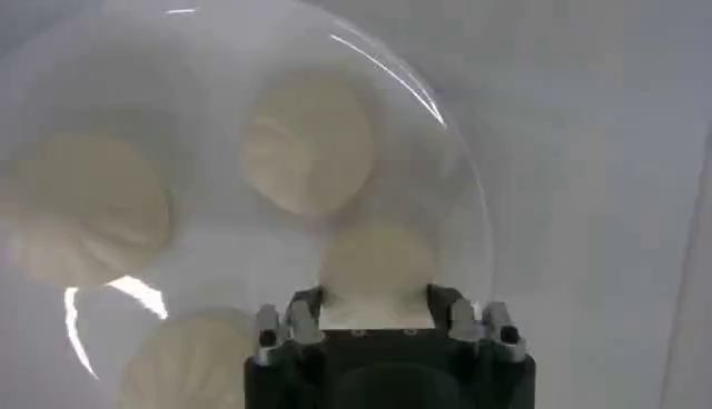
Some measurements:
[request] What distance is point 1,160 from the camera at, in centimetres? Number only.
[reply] 18.9
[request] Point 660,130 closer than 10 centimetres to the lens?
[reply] No.
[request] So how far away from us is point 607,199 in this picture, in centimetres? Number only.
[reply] 28.4
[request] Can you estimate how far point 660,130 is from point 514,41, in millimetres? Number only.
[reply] 149
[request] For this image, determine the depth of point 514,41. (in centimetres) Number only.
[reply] 25.9
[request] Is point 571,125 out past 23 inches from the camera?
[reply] No.
